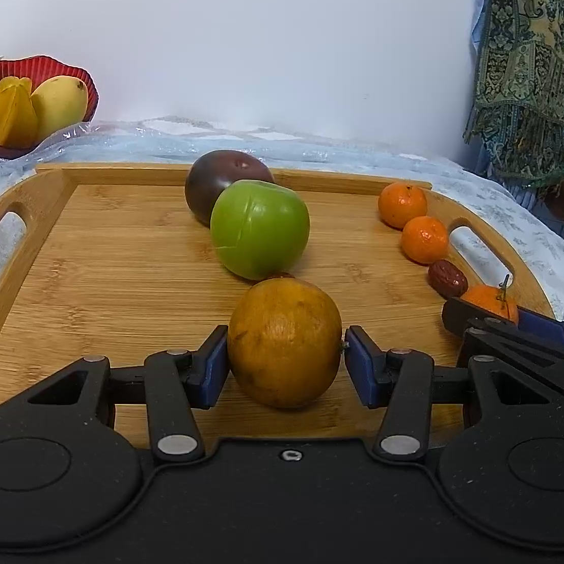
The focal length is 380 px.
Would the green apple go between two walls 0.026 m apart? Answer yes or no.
no

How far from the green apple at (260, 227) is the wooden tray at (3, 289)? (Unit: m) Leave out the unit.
0.156

